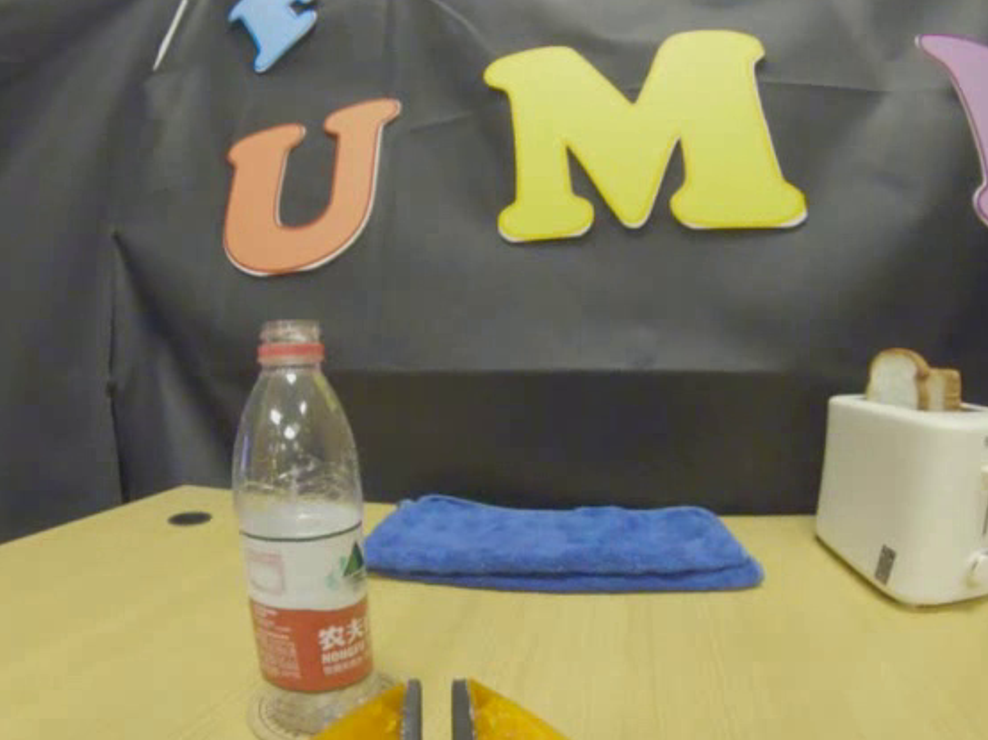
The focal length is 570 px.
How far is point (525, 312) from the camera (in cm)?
63.0
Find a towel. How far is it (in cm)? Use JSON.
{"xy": [450, 541], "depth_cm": 52.1}
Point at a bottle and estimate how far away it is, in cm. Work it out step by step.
Location: (291, 448)
Edges: (242, 538), (361, 529)
Size in the image = √((361 − 242)² + (538 − 529)²) = 119 px
Actual size ≈ 5.2 cm
Depth = focal length × actual size ÷ size in the image = 570 × 5.2 ÷ 119 = 24.9 cm
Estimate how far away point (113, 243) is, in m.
0.931
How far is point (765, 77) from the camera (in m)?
0.458
